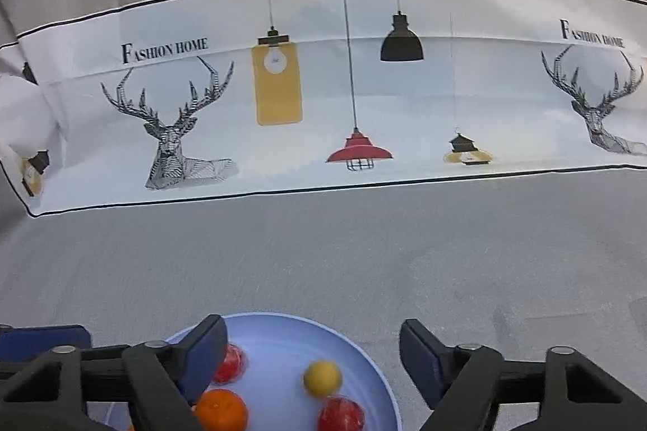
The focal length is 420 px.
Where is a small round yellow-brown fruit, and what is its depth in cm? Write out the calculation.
Position in the image: (322, 378)
Endpoints: (303, 384), (341, 372)
Size in the image = √((341 − 303)² + (384 − 372)²) = 40 px
Actual size ≈ 2.7 cm
Distance from the camera = focal length × actual size / size in the image = 420 × 2.7 / 40 = 28.4 cm
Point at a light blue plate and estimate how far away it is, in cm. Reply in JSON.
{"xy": [282, 345], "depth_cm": 31.0}
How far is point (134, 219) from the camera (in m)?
0.467
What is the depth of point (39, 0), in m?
0.471
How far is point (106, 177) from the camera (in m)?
0.538
